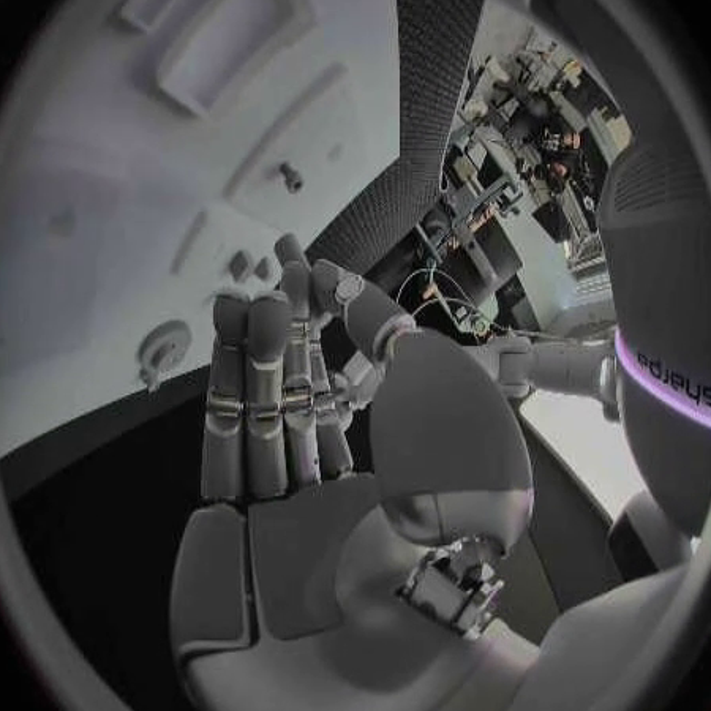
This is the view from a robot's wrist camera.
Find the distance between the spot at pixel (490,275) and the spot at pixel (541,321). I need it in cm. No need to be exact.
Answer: 303 cm
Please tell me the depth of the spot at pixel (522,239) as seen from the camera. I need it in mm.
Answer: 2382 mm
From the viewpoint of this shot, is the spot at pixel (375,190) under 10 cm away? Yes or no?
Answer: no
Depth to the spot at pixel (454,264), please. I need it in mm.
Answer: 1101 mm
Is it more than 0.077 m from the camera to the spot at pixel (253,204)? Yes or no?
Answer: yes
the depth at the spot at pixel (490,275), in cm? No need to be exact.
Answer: 100 cm
